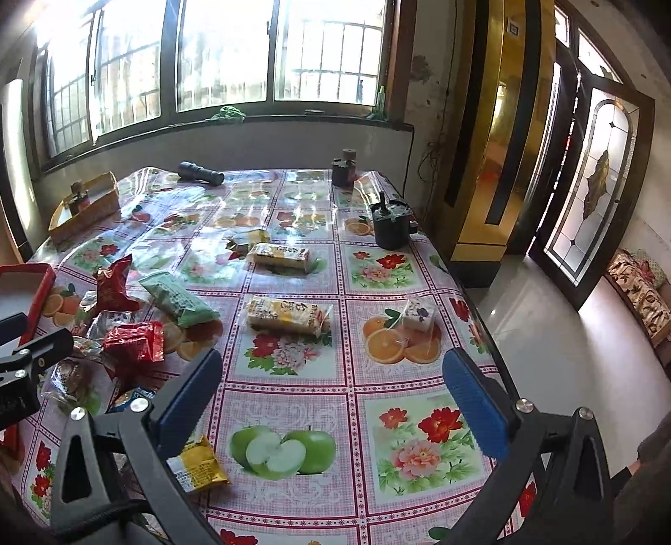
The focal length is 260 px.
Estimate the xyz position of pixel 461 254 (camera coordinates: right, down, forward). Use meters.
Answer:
(0.723, -0.103, 1.371)

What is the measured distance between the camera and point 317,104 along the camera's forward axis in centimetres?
119.2

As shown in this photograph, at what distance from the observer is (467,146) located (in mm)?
1126

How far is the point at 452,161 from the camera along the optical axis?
1279mm

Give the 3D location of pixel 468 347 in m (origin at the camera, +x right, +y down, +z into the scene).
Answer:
(0.146, 0.082, 0.252)

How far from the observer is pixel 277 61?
1013 millimetres

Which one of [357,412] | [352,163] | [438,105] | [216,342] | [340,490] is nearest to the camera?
[340,490]

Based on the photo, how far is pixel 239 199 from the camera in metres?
0.524

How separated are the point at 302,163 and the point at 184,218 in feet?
3.102

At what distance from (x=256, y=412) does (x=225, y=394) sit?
34mm

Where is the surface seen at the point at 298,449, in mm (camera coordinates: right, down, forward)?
(-30, 143, 174)

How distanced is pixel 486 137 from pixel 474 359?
118.5 centimetres

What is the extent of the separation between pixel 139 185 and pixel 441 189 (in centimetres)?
148.9

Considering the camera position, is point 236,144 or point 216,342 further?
point 236,144

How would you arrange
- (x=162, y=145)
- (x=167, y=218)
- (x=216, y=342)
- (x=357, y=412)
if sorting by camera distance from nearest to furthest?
(x=357, y=412)
(x=216, y=342)
(x=167, y=218)
(x=162, y=145)

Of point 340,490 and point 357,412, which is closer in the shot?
point 340,490

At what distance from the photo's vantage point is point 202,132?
1.070 meters

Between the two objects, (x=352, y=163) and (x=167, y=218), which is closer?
(x=167, y=218)

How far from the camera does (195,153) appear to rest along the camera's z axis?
112.8 cm

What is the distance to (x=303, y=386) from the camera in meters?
0.222

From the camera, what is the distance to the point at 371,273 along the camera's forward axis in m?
0.361

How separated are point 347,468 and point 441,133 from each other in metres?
1.569

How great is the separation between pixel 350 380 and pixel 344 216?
33.2cm
